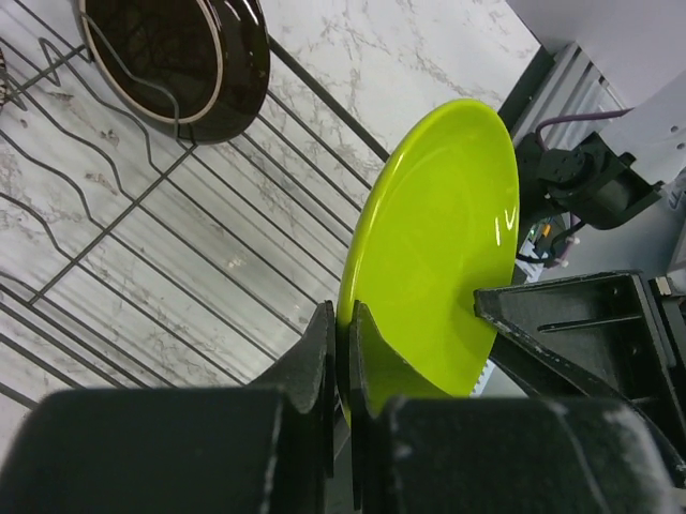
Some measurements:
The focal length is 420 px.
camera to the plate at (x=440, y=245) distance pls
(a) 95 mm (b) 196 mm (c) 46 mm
(b) 196 mm

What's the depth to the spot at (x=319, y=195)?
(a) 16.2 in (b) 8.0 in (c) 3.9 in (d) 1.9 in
(a) 16.2 in

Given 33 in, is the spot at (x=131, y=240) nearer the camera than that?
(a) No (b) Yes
(b) Yes

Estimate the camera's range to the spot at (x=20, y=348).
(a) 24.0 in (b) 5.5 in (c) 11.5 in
(c) 11.5 in

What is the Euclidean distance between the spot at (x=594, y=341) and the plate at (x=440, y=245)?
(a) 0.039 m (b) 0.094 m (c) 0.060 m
(b) 0.094 m

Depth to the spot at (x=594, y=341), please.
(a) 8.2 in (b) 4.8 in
(a) 8.2 in

